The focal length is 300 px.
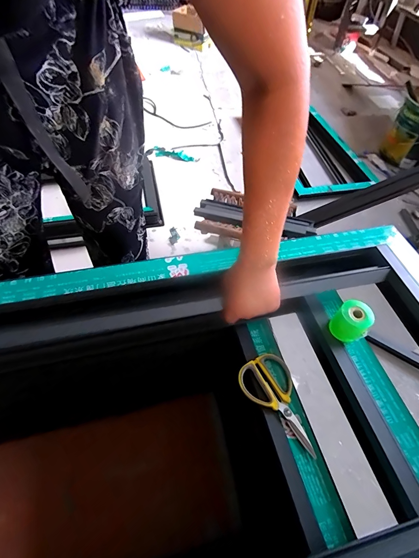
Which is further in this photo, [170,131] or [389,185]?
[170,131]

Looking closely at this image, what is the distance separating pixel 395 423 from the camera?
1.406 feet

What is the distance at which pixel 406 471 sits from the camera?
39.3 cm

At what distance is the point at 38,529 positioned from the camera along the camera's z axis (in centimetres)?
90.5

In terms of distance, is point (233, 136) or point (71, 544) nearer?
point (71, 544)

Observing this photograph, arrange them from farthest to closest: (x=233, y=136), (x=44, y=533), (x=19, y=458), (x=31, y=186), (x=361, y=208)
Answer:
(x=233, y=136), (x=361, y=208), (x=19, y=458), (x=44, y=533), (x=31, y=186)

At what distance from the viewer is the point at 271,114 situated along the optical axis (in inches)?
11.83

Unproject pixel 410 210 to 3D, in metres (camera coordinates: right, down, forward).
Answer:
(1.012, -0.347, 1.511)

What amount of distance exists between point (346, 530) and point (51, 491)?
101.6 centimetres

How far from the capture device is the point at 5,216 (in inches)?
21.09

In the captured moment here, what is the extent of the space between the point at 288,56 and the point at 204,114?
2.102 meters

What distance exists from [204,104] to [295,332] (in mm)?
1855

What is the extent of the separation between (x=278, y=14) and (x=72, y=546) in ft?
4.237

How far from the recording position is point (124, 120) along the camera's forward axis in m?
0.478

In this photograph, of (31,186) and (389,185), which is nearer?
(31,186)

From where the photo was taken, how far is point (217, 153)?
69.93 inches

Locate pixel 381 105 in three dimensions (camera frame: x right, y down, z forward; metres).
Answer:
(1.324, -1.331, 2.305)

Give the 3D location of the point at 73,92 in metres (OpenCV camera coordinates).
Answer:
(-0.193, -0.264, 0.426)

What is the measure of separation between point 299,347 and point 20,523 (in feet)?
3.338

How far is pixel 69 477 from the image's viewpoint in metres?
1.065

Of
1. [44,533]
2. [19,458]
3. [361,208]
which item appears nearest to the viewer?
[44,533]

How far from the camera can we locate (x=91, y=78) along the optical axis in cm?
41.1

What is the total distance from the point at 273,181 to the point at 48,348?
1.453ft
